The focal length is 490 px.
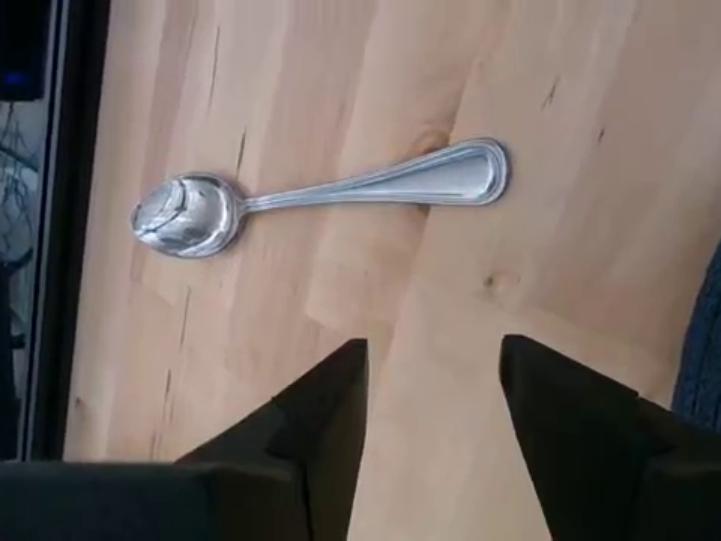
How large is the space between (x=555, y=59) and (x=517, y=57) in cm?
1.2

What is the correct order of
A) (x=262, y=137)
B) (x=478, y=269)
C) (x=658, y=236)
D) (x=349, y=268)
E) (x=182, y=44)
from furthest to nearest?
(x=182, y=44)
(x=262, y=137)
(x=349, y=268)
(x=478, y=269)
(x=658, y=236)

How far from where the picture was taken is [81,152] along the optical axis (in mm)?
297

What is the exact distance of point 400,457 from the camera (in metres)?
0.185

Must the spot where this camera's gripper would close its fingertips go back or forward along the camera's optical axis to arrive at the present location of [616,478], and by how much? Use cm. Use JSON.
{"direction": "back", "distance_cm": 4.9}

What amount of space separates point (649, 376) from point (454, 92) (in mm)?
107

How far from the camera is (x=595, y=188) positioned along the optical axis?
0.137 meters

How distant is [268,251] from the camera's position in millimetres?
218

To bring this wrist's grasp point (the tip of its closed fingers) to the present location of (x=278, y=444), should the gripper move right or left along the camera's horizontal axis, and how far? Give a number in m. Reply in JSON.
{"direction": "left", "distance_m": 0.028}

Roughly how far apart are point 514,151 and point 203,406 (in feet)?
0.649

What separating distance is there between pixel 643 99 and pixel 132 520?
147 millimetres

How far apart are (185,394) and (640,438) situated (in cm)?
24.6

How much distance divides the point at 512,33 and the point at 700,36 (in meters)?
0.051

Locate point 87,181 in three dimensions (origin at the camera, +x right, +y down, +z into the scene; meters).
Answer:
(-0.163, -0.054, 0.303)

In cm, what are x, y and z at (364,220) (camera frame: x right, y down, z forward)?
(0.2, -1.9, 18.6)

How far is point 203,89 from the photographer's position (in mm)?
236

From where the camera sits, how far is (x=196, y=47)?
0.237 meters

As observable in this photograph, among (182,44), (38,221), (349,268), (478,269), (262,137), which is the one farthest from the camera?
(38,221)

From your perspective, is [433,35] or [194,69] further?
[194,69]

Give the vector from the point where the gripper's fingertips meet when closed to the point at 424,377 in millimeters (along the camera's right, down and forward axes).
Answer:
(6, 19, 68)

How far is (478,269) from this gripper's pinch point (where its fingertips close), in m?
0.060

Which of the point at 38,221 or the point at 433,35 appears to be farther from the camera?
the point at 38,221

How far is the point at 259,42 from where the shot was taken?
0.696 ft

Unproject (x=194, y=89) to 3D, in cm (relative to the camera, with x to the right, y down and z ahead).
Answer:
(-7.9, -8.7, 24.0)

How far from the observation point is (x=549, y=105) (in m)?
0.143

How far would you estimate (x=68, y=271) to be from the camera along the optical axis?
31.9 cm

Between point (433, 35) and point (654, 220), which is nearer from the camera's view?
point (654, 220)
